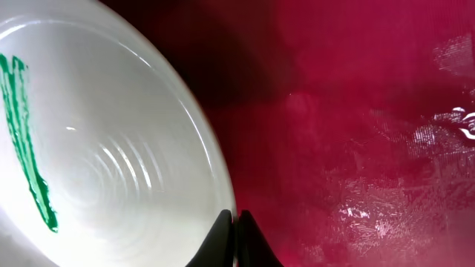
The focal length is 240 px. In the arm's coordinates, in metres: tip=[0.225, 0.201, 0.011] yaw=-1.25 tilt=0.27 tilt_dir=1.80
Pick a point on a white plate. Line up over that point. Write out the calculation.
White plate: pixel (132, 170)
Spot straight below the gripper: (246, 191)
Offset right in the image: about -0.056 m
Offset up in the image: about 0.006 m
Image right, in the arm's axes = (cos(yaw), sin(yaw)) = (cos(-1.25), sin(-1.25)) = (0.315, -0.949)
Image up, in the arm's axes = (-sin(yaw), cos(yaw)) = (0.949, 0.315)
Move = offset right * image right + offset up * image up = -0.056 * (0.315, -0.949) + 0.006 * (0.949, 0.315) = (-0.012, 0.055) m
Target = tip + move = (0.225, 0.201) + (-0.012, 0.055) = (0.213, 0.256) m
Length of the move = sqrt((-0.012)^2 + 0.055^2) = 0.056 m
Lined up to begin with (within 0.02 m)? 0.056 >= 0.02, so no
